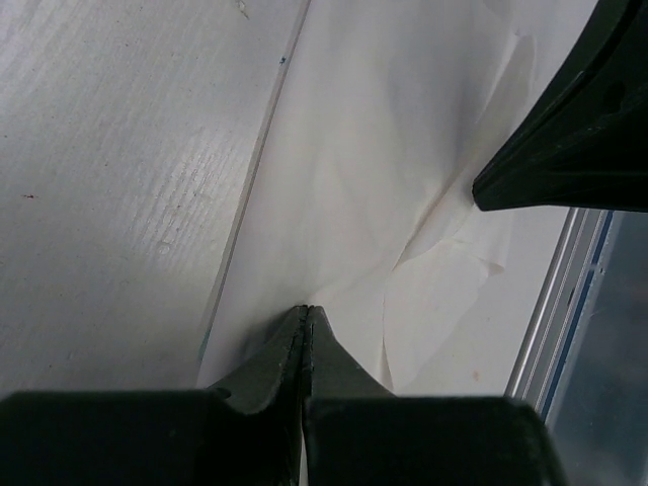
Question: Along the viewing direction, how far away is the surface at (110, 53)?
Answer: Around 10.0 cm.

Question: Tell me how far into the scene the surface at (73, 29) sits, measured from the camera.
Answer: About 9.4 cm.

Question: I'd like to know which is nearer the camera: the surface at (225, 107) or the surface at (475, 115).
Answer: The surface at (225, 107), it seems.

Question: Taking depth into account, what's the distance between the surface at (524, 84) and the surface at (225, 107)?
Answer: My estimate is 18.6 cm.

